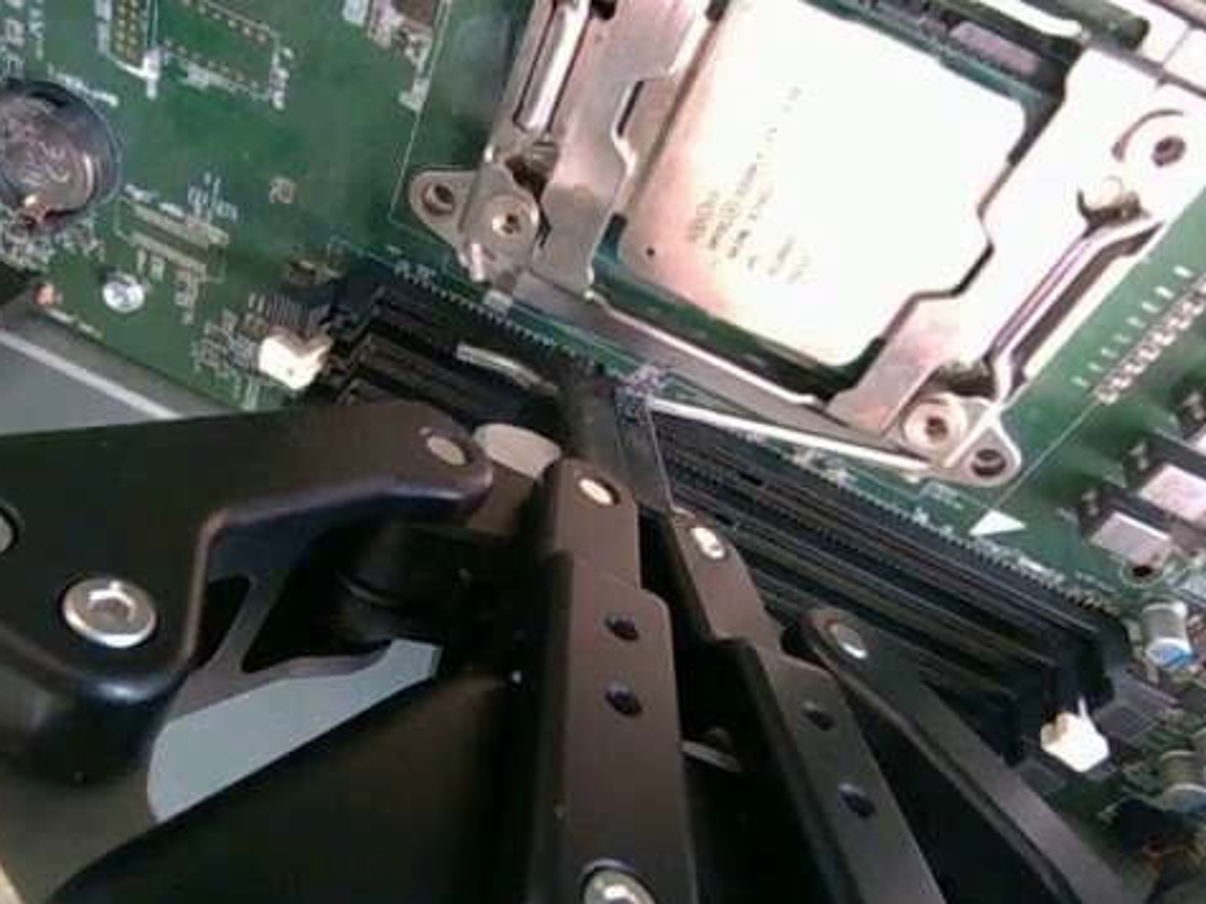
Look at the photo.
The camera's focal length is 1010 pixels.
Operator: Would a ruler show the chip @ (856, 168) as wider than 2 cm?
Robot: yes
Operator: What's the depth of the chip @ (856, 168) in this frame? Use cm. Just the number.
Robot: 12.7
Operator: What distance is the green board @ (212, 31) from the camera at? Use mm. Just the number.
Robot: 151
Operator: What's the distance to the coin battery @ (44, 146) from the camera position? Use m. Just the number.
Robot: 0.166
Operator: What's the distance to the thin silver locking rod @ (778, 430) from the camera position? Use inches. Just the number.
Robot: 6.2
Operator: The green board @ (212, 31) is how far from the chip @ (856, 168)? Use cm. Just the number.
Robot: 9.7
